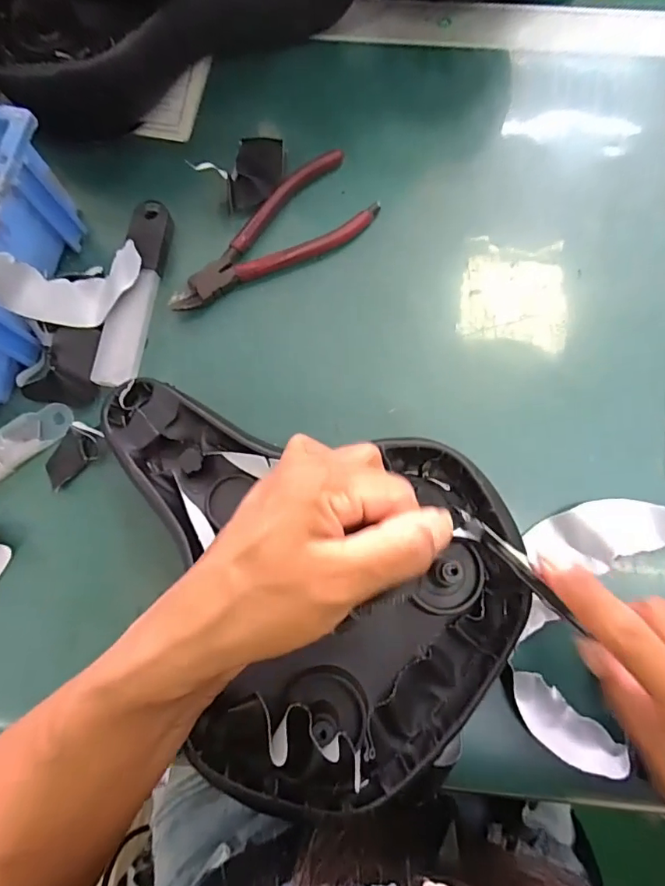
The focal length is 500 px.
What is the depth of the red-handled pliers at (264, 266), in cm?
33.7
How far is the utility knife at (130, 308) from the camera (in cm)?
32.9
